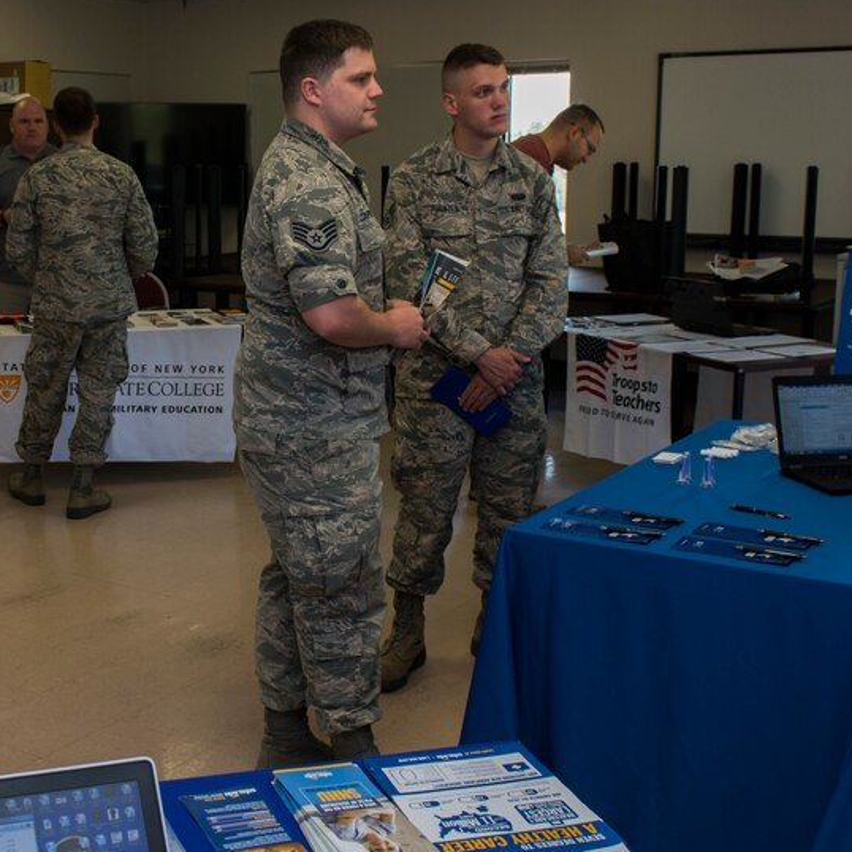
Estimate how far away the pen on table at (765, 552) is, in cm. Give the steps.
Edges: (738, 551), (804, 557)
Physical size: about 11.9 cm
Apparent size = sqrt((804 - 738)^2 + (557 - 551)^2) = 66 px
Focal length: about 1260 px
Depth = focal length * physical size / apparent size = 1260 * 11.9 / 66 = 227.2 cm
